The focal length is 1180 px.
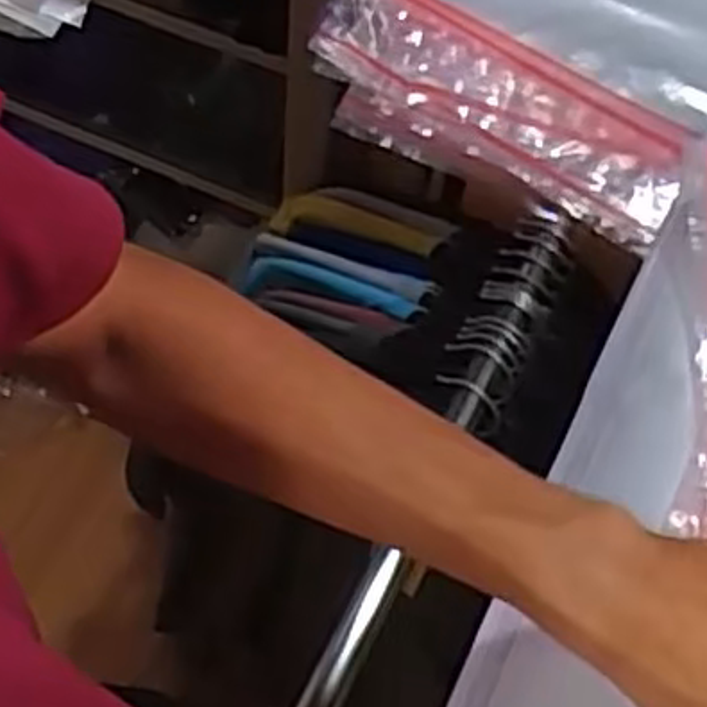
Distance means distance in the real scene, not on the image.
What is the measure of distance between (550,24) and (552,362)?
233 millimetres

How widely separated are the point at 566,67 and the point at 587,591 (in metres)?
0.450

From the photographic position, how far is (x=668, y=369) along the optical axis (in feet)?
1.861

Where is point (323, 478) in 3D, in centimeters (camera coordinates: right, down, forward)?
(-1.2, 4.7, 45.4)

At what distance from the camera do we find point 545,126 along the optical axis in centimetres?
77.4

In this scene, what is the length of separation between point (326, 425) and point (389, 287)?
428mm

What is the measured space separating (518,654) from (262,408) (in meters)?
0.166

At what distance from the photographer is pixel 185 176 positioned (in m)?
1.168

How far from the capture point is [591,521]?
0.442 m

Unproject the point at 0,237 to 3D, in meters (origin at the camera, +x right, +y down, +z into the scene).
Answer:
(-0.104, -0.035, 0.341)

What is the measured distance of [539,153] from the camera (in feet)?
2.534

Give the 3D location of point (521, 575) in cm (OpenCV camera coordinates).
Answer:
(6.0, 7.8, 43.5)

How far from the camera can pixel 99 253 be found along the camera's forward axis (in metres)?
0.379

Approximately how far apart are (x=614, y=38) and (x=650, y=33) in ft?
0.077

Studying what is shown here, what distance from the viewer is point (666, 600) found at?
42.7 cm

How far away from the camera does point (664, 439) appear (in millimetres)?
550

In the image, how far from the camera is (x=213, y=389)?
18.09 inches
